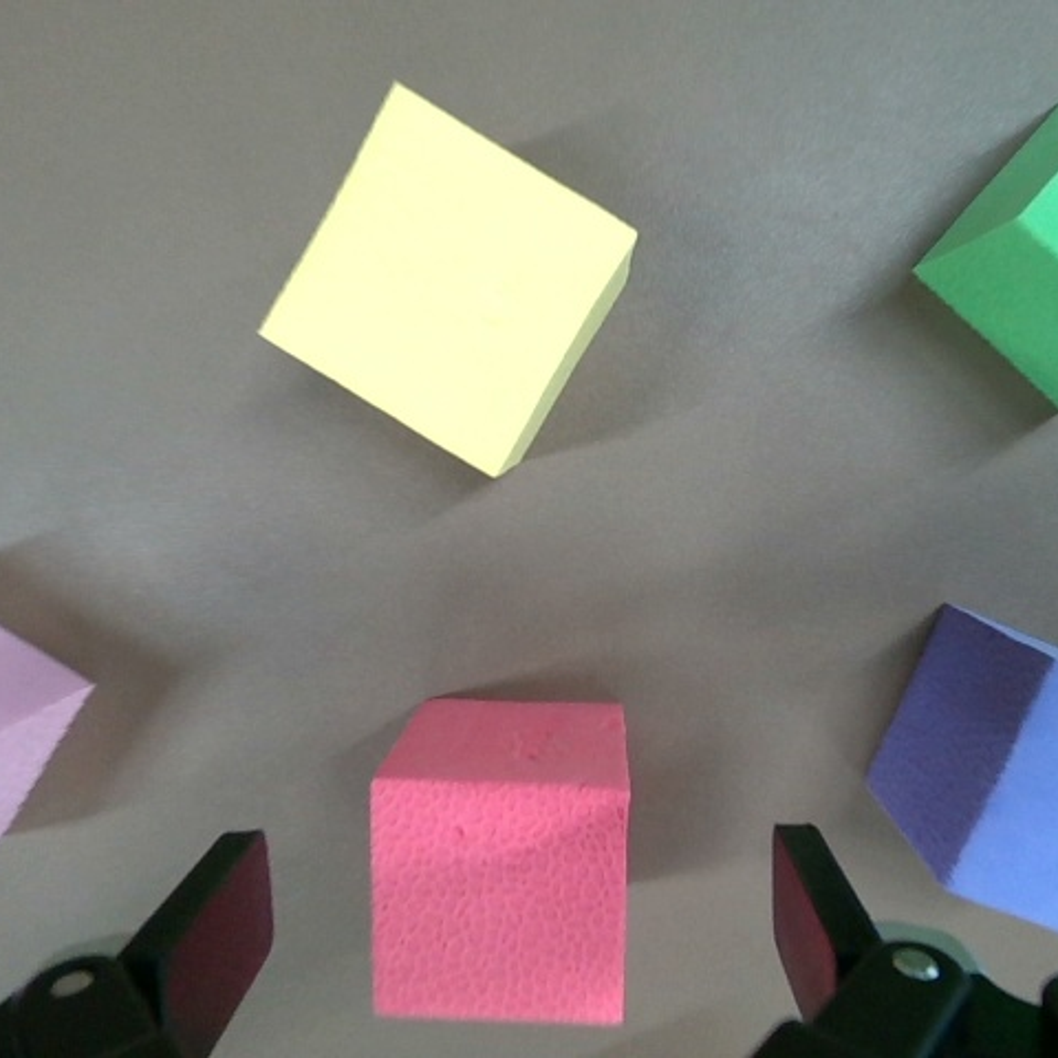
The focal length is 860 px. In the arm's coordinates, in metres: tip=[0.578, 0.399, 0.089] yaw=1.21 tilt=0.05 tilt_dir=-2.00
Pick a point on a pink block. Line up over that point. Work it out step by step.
Pink block: at (501, 799)
Going straight down, the gripper lands at: (539, 762)
Gap right in the image: about -0.008 m
Gap up in the image: about -0.005 m
Image right, in the arm's axes = (cos(yaw), sin(yaw)) = (cos(1.21), sin(1.21)) = (0.353, 0.936)
Image up, in the arm's axes = (-sin(yaw), cos(yaw)) = (-0.936, 0.353)
Move = gap right * image right + gap up * image up = -0.008 * (0.353, 0.936) + (-0.005) * (-0.936, 0.353) = (0.002, -0.009) m
Target = tip + move = (0.578, 0.399) + (0.002, -0.009) = (0.580, 0.390) m
Distance to move = sqrt(0.002^2 + (-0.009)^2) = 0.009 m
Lined up before the move (within 0.02 m)? 0.009 < 0.02, so yes
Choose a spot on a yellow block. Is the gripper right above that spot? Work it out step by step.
Yellow block: at (452, 285)
Going straight down, the gripper lands at: (539, 762)
Gap right in the image: about -0.016 m
Gap up in the image: about 0.110 m
Image right, in the arm's axes = (cos(yaw), sin(yaw)) = (cos(1.21), sin(1.21)) = (0.353, 0.936)
Image up, in the arm's axes = (-sin(yaw), cos(yaw)) = (-0.936, 0.353)
Move = gap right * image right + gap up * image up = -0.016 * (0.353, 0.936) + 0.110 * (-0.936, 0.353) = (-0.109, 0.024) m
Target = tip + move = (0.578, 0.399) + (-0.109, 0.024) = (0.469, 0.423) m
Distance to move = sqrt((-0.109)^2 + 0.024^2) = 0.112 m
Lined up (within 0.02 m)? 0.112 >= 0.02, so no
